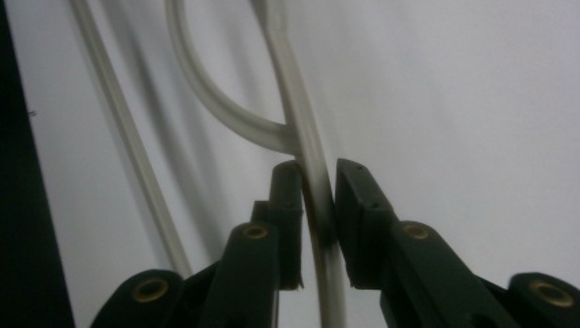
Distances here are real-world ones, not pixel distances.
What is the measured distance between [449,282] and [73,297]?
0.614ft

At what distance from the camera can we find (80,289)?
0.16 m

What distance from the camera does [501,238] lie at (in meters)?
0.23

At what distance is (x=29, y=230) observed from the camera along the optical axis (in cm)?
16.3

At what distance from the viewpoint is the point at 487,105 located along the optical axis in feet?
0.82

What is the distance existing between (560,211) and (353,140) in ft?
0.63

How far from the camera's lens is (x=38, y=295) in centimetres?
16.0

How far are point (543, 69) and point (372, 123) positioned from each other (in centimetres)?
18.9

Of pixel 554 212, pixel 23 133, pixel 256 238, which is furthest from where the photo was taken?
pixel 554 212

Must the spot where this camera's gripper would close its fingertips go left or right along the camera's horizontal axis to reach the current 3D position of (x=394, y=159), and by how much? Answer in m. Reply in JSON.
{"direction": "right", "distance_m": 0.069}

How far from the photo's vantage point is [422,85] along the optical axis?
9.31 inches

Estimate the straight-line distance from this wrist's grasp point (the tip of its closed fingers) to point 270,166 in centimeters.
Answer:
8.7

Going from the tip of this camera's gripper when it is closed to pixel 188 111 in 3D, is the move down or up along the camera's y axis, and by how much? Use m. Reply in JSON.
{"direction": "up", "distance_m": 0.040}

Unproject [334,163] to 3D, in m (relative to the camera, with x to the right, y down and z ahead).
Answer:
(0.031, 0.000, 0.207)

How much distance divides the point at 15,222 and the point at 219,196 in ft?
0.36

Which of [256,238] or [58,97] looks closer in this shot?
[256,238]

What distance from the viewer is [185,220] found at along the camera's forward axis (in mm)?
179

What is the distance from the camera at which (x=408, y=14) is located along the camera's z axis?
0.806 ft

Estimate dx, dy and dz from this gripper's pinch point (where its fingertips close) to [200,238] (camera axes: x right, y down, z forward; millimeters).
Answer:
(-62, 38, 67)

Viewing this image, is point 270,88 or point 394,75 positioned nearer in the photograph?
point 270,88

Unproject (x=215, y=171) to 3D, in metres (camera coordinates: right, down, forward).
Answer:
(-0.047, 0.005, 0.188)

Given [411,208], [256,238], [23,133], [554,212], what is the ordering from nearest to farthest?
[256,238], [23,133], [411,208], [554,212]

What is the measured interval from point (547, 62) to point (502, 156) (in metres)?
0.11

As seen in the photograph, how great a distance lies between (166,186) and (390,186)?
152 millimetres

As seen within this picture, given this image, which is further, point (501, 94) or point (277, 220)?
point (501, 94)

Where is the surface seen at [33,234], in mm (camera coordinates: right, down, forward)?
(-142, 39, 163)

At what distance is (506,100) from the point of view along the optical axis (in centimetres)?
25.5
